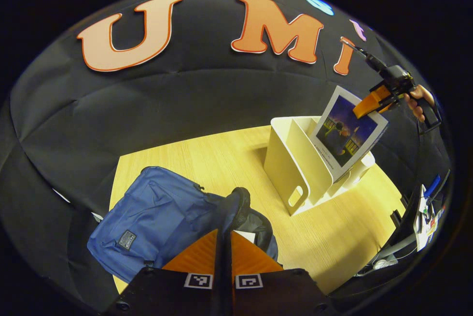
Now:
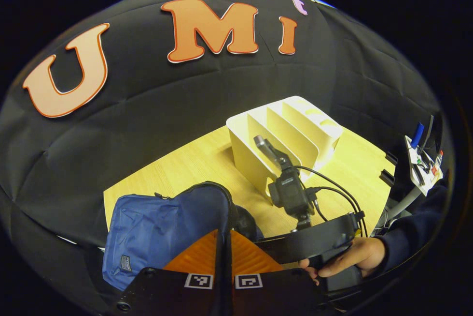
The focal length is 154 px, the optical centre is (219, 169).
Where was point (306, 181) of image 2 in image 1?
[327, 201]
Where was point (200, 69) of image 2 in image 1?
[257, 64]
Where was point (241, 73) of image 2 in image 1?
[294, 79]
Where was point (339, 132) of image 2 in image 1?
[370, 164]
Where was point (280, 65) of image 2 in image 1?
[330, 82]
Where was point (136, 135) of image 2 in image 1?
[175, 110]
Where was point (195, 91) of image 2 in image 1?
[247, 84]
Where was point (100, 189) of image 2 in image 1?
[118, 153]
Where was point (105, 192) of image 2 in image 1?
[121, 157]
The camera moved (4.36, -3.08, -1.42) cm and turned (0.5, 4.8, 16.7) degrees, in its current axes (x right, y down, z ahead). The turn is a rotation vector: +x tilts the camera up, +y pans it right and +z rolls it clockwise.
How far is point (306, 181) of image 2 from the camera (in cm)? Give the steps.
In image 1: (327, 201)
Lens distortion: too large to triangulate
Depth by eye ≈ 47.8 cm
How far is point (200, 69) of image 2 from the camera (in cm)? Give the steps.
In image 1: (257, 64)
Lens distortion: too large to triangulate
Depth by eye ≈ 43.5 cm
